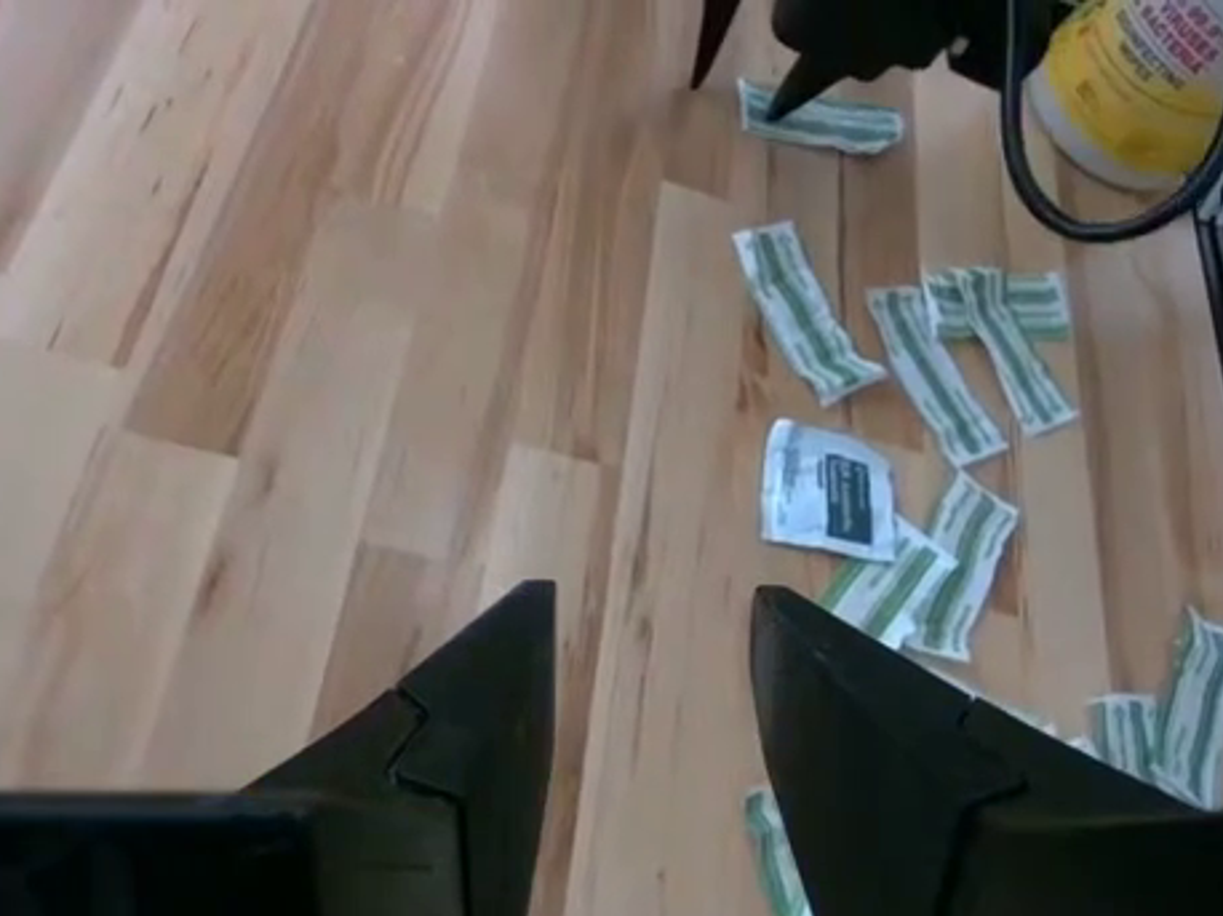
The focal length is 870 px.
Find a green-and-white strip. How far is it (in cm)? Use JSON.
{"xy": [813, 343], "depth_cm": 37.4}
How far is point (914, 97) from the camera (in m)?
0.457
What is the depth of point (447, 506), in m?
0.303
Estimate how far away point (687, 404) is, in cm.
34.6
